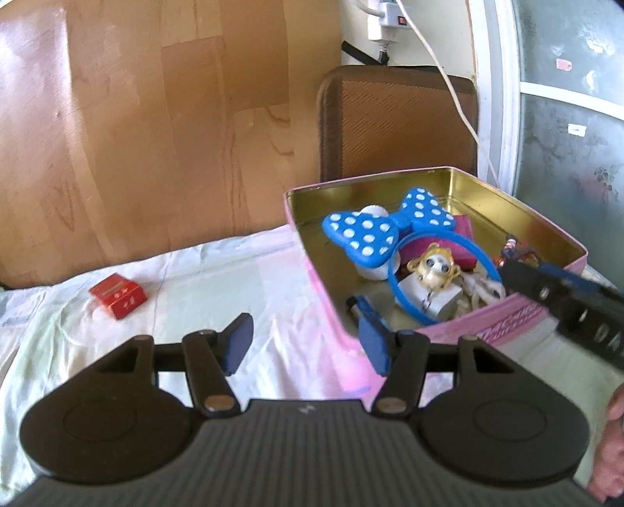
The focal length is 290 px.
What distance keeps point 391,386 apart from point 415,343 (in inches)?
1.13

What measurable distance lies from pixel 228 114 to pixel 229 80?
0.168 feet

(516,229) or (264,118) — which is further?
(264,118)

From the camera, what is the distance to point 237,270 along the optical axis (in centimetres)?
38.5

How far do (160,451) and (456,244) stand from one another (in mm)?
349

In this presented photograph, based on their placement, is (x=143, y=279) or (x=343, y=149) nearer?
(x=143, y=279)

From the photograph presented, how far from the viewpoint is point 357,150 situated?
1.501 feet

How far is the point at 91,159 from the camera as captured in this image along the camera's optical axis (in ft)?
1.10

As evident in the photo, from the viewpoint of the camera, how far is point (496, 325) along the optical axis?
0.20 meters

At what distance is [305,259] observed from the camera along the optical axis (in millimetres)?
269

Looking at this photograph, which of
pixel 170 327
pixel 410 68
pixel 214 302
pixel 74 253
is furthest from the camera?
pixel 410 68

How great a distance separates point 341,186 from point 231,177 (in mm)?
173

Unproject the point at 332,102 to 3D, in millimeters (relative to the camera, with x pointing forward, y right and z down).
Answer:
(407, 42, -230)

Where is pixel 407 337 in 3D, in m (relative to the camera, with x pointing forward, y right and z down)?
(0.099, 0.038, 0.031)

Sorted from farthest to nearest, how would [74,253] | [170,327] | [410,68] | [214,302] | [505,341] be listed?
[410,68] → [74,253] → [214,302] → [170,327] → [505,341]

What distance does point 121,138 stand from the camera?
0.34m

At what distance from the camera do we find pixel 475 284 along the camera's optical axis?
0.26 meters

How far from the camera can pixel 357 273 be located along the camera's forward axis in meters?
0.35

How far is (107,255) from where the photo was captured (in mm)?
421

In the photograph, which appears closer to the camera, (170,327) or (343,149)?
(170,327)

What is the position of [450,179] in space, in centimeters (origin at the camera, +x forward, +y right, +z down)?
(46.1, 25.8, -12.8)

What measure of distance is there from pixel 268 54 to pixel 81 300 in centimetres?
45.9

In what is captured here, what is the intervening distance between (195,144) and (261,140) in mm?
101
